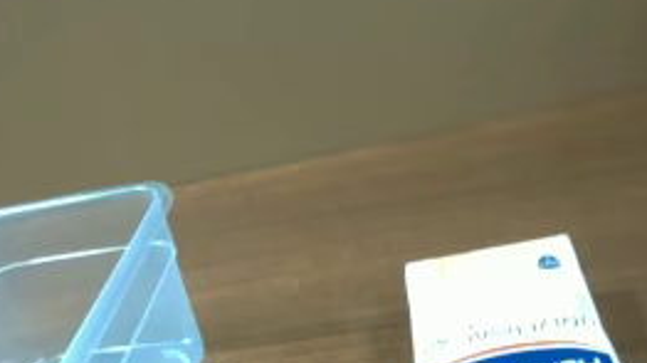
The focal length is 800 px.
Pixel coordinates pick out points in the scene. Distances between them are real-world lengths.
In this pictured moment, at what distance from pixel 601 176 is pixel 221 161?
0.290m

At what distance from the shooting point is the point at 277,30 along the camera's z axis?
587 millimetres

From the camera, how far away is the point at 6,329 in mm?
444

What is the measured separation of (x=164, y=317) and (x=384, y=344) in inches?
4.44

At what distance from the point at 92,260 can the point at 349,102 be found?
25.3 cm

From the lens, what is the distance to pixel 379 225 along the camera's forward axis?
519mm

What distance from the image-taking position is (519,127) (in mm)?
591

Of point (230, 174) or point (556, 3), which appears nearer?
point (556, 3)

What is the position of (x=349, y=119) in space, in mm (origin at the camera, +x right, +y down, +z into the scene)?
(19, -48, 620)

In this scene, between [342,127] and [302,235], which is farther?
[342,127]

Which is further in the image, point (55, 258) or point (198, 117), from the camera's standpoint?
point (198, 117)

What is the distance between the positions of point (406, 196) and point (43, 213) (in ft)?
0.780

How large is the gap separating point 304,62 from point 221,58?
0.207ft

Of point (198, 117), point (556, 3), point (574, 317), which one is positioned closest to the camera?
point (574, 317)

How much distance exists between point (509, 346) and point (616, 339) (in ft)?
0.246

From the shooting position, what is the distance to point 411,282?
389mm

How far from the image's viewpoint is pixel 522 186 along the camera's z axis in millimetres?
518

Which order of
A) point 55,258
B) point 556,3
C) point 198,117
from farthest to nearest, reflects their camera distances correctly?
point 198,117
point 556,3
point 55,258

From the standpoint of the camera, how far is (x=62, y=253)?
0.433 meters

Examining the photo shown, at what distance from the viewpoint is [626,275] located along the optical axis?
1.361ft

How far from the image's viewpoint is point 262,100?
614mm

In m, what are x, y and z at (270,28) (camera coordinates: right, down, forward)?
(-0.039, -0.113, 0.586)

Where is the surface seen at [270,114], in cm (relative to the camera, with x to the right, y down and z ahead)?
(-4.2, -5.2, 62.0)
